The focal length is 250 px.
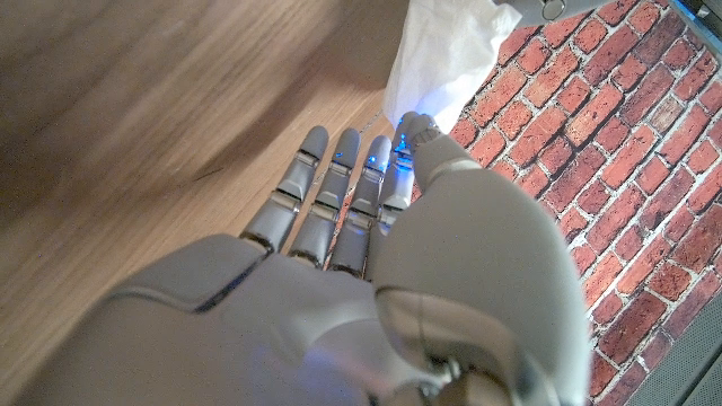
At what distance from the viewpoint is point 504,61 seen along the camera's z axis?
65.1 cm

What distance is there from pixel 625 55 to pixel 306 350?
100.9 cm

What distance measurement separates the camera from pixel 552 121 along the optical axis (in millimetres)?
641

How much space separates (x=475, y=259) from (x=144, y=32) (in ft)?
0.389

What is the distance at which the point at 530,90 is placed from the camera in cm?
64.6

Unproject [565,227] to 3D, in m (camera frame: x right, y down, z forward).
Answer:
(0.496, 0.035, 0.621)

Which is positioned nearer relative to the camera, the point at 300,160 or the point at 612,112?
the point at 300,160

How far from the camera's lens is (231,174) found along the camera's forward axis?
0.177 meters

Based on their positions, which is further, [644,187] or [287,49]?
[644,187]

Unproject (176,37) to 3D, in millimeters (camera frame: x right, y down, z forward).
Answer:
(-68, -58, 91)

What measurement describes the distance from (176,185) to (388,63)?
0.217m

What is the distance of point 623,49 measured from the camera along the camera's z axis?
0.661m

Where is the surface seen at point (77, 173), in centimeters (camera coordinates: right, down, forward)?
(-11.1, -1.4, 9.6)

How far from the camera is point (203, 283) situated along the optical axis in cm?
6.1

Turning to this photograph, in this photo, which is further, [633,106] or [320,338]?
[633,106]

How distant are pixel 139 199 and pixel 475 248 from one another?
0.159 metres

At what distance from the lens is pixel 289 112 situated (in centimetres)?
17.9

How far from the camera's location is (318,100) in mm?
201

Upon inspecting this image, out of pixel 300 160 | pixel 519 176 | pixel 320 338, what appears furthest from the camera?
pixel 519 176

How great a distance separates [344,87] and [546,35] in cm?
73.6

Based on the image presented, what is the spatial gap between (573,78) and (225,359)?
0.897 meters

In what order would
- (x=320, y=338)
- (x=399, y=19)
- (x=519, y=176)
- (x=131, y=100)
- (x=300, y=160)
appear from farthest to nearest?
(x=519, y=176) > (x=399, y=19) > (x=300, y=160) > (x=131, y=100) > (x=320, y=338)

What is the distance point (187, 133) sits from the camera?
0.407 ft
